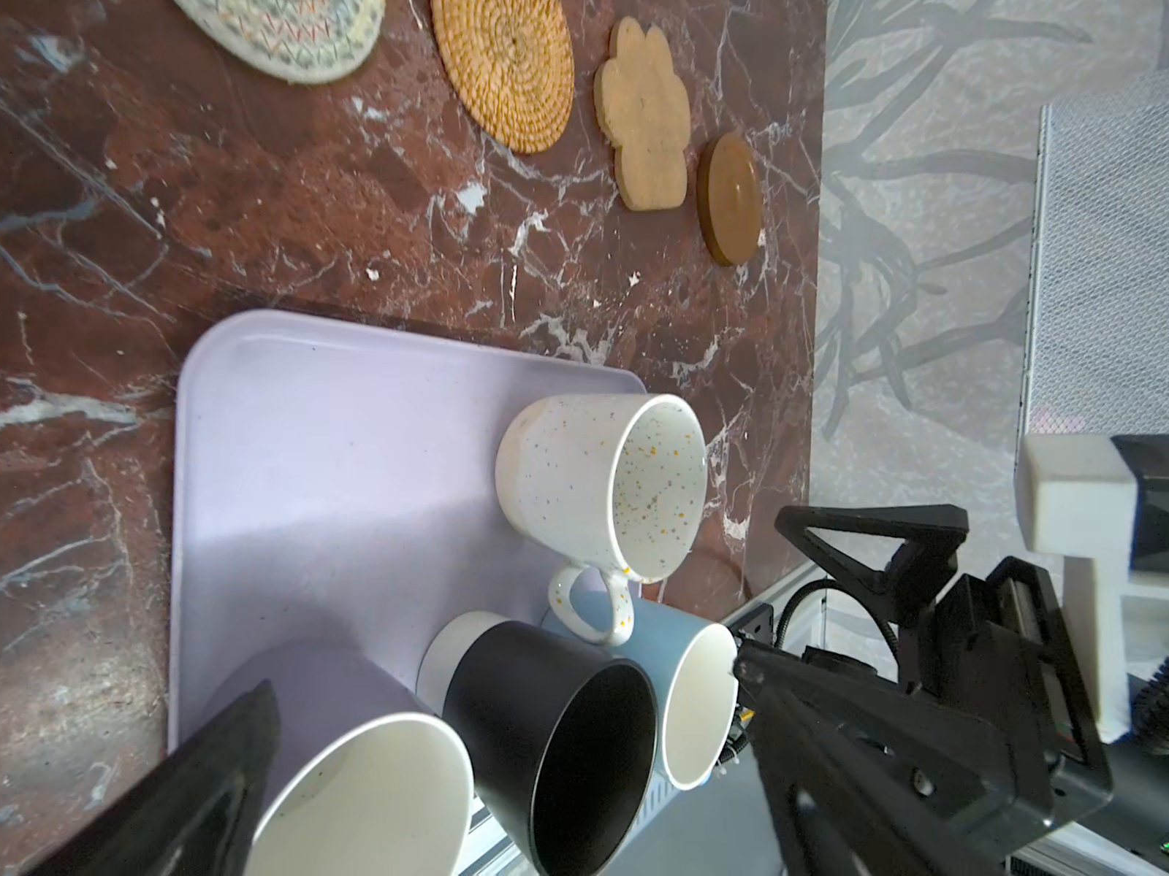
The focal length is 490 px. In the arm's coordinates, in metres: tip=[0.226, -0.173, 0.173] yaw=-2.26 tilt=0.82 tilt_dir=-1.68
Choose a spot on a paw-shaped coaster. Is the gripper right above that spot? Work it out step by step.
Paw-shaped coaster: at (641, 93)
Where the gripper would land: (259, 547)
Error right in the picture ≈ 0.265 m
Error up in the picture ≈ 0.273 m
Picture right, in the arm's axes = (cos(yaw), sin(yaw)) = (cos(-2.26), sin(-2.26)) = (-0.636, -0.772)
Picture up, in the arm's axes = (-sin(yaw), cos(yaw)) = (0.772, -0.636)
Move = error right × picture right + error up × picture up = 0.265 × (-0.636, -0.772) + 0.273 × (0.772, -0.636) = (0.042, -0.378) m
Goal = tip + move = (0.226, -0.173) + (0.042, -0.378) = (0.268, -0.551) m
Distance to move = √(0.042² + (-0.378)²) = 0.380 m
Lined up (within 0.02 m)? 0.380 ≥ 0.02, so no
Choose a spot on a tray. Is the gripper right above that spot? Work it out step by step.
Tray: at (343, 533)
Where the gripper would land: (259, 547)
Error right in the picture ≈ 0.038 m
Error up in the picture ≈ -0.001 m
Picture right, in the arm's axes = (cos(yaw), sin(yaw)) = (cos(-2.26), sin(-2.26)) = (-0.636, -0.772)
Picture up, in the arm's axes = (-sin(yaw), cos(yaw)) = (0.772, -0.636)
Move = error right × picture right + error up × picture up = 0.038 × (-0.636, -0.772) + (-0.001) × (0.772, -0.636) = (-0.025, -0.029) m
Goal = tip + move = (0.226, -0.173) + (-0.025, -0.029) = (0.201, -0.202) m
Distance to move = √((-0.025)² + (-0.029)²) = 0.038 m
Lined up (within 0.02 m)? 0.038 ≥ 0.02, so no
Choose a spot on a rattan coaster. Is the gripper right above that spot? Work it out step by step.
Rattan coaster: at (504, 41)
Where the gripper would land: (259, 547)
Error right in the picture ≈ 0.134 m
Error up in the picture ≈ 0.252 m
Picture right, in the arm's axes = (cos(yaw), sin(yaw)) = (cos(-2.26), sin(-2.26)) = (-0.636, -0.772)
Picture up, in the arm's axes = (-sin(yaw), cos(yaw)) = (0.772, -0.636)
Move = error right × picture right + error up × picture up = 0.134 × (-0.636, -0.772) + 0.252 × (0.772, -0.636) = (0.109, -0.264) m
Goal = tip + move = (0.226, -0.173) + (0.109, -0.264) = (0.335, -0.437) m
Distance to move = √(0.109² + (-0.264)²) = 0.286 m
Lined up (within 0.02 m)? 0.286 ≥ 0.02, so no
